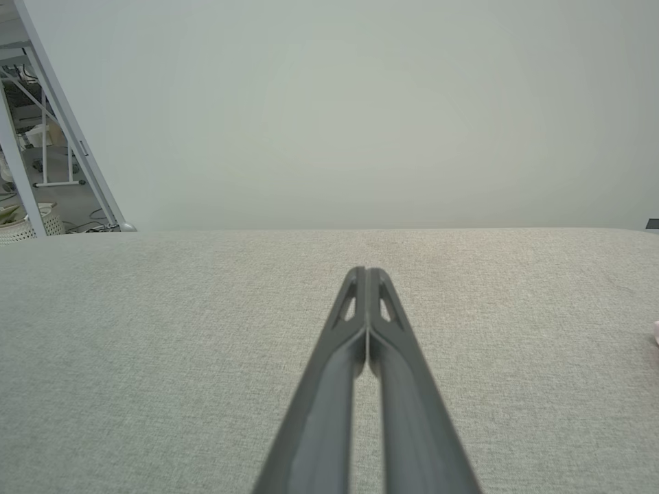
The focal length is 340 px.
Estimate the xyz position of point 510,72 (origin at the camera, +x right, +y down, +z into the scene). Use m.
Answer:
(0.274, -0.266, 0.485)

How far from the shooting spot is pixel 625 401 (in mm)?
207

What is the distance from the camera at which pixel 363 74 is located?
0.550 meters

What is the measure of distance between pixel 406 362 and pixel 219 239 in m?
0.454

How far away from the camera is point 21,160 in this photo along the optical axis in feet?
3.708

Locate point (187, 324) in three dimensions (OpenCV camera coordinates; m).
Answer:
(-0.133, 0.073, 0.327)

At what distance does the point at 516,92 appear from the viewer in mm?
497

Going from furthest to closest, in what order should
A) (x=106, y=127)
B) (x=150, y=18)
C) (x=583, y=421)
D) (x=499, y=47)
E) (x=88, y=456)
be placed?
(x=106, y=127) → (x=150, y=18) → (x=499, y=47) → (x=88, y=456) → (x=583, y=421)

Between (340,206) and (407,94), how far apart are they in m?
0.250

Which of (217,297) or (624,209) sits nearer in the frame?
(217,297)

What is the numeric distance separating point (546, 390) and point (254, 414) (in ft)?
0.673

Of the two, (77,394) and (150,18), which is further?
(150,18)

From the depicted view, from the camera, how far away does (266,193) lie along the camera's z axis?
73.0 centimetres

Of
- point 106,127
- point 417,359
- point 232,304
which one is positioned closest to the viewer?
point 417,359

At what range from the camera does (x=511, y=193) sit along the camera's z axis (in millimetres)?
580

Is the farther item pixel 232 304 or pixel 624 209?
pixel 624 209

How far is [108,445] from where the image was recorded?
23.6 centimetres

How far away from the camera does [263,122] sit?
647 millimetres

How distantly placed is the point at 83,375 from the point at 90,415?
0.156 feet

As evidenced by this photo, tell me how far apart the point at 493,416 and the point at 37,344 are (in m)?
0.407

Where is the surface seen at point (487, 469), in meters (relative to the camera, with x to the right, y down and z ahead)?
(0.092, 0.131, 0.188)

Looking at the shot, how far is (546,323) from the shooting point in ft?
0.895

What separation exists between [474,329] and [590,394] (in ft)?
0.295
